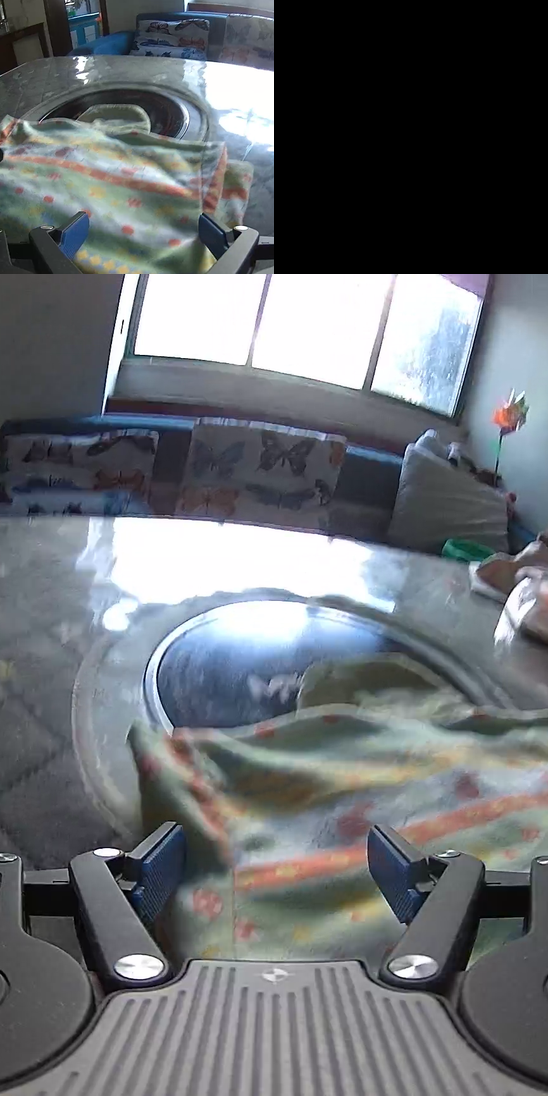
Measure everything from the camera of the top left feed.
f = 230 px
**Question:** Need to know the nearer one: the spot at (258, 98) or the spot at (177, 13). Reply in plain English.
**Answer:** Comparing how far the spot at (258, 98) and the spot at (177, 13) are from the camera, the nearer is the spot at (258, 98).

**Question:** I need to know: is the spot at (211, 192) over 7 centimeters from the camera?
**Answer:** yes

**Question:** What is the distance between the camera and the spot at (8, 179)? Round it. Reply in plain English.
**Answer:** Along the camera's viewing axis, the spot at (8, 179) is 21 centimeters out.

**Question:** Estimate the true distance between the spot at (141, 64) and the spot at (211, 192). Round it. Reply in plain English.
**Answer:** The Euclidean distance from the spot at (141, 64) to the spot at (211, 192) measures 46 centimeters.

